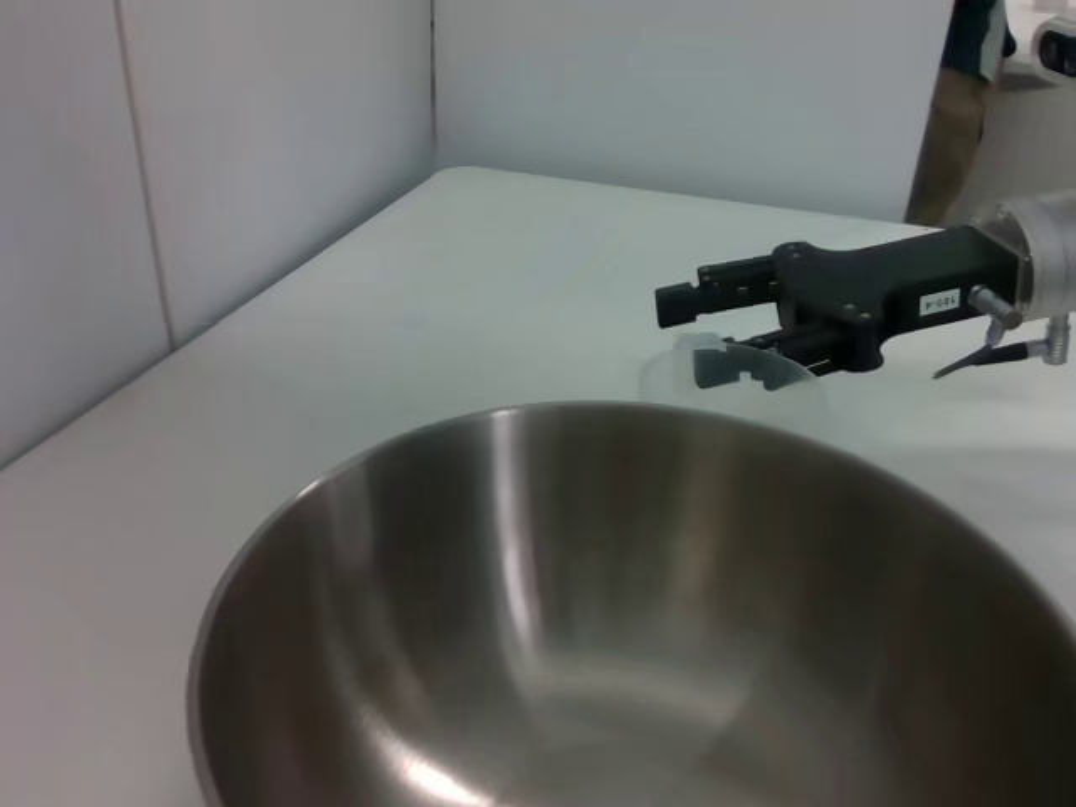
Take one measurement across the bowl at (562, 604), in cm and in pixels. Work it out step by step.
Actual span: about 21.5 cm
Edge pixels: (209, 605), (1051, 605)
Span in the image = 1051 - 209 = 842 px
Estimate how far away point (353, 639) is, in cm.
30.7
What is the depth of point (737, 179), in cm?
82.0
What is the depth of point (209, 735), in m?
0.22
